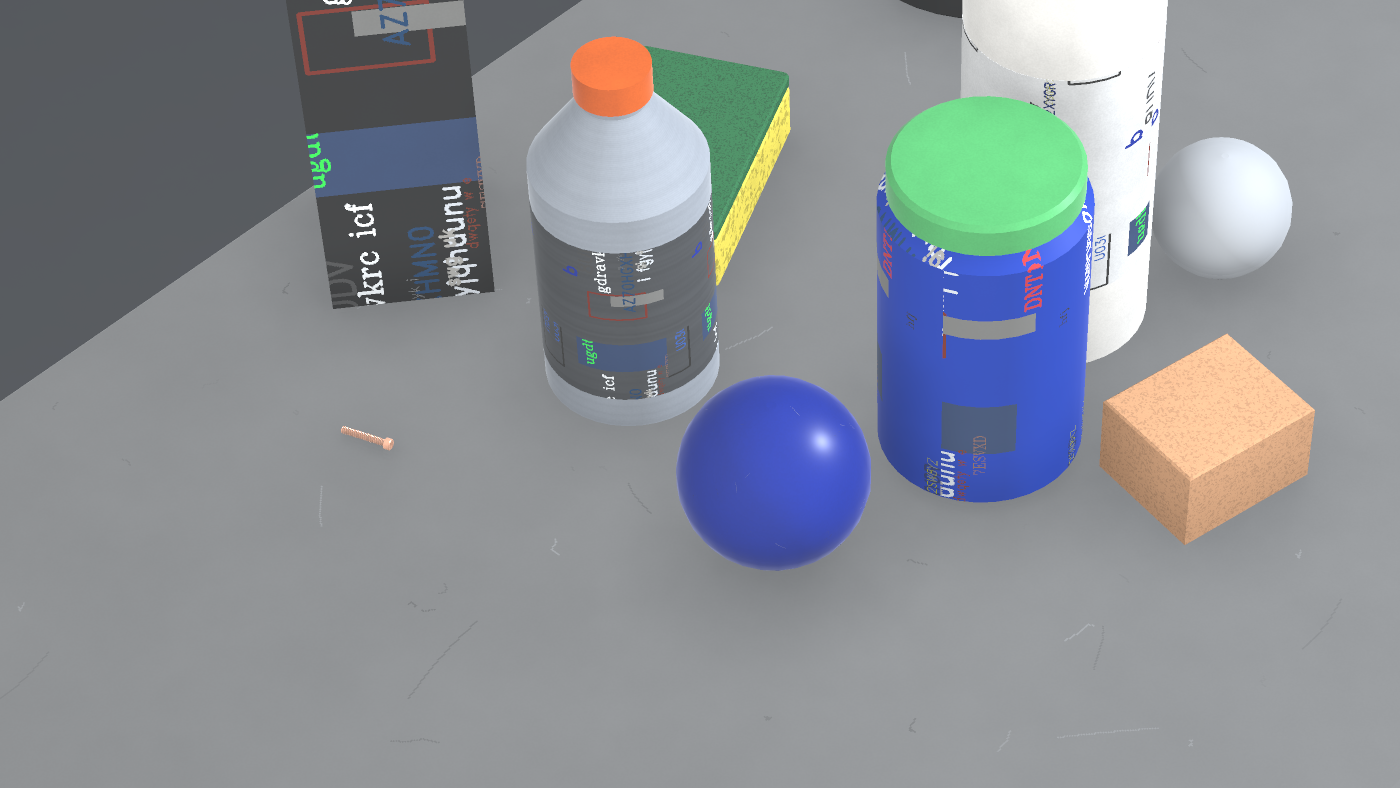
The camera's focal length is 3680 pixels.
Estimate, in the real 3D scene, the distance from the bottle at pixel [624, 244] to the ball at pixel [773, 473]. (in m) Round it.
around 0.1 m
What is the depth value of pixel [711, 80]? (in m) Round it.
around 1.5 m
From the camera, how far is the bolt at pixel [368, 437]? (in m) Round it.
around 1.4 m
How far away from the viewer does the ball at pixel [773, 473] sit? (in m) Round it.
around 1.3 m
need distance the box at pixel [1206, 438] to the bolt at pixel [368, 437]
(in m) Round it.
around 0.3 m
